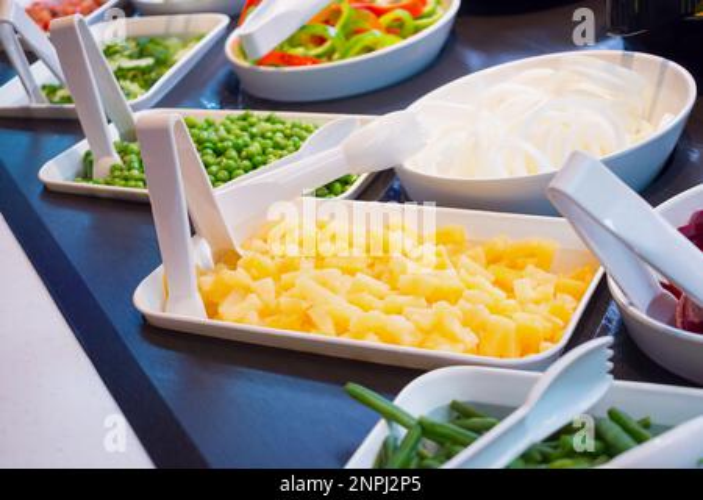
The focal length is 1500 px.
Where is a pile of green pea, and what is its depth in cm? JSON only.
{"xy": [222, 152], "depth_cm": 133.0}
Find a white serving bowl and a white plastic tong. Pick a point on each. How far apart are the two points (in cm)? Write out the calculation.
White serving bowl: at (535, 185), depth ≈ 111.0 cm
White plastic tong: at (244, 196), depth ≈ 114.8 cm
Gap across the image ≈ 21.8 cm
Depth gap = 114.8 - 111.0 = 3.8 cm
Total distance = √(gap across the image² + depth gap²) = √(21.8² + 3.8²) = 22.1 cm
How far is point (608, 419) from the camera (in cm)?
89.4
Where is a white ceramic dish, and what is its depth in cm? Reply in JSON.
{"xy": [391, 352], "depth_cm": 98.9}
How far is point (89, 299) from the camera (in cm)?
116.6
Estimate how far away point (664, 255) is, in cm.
91.4
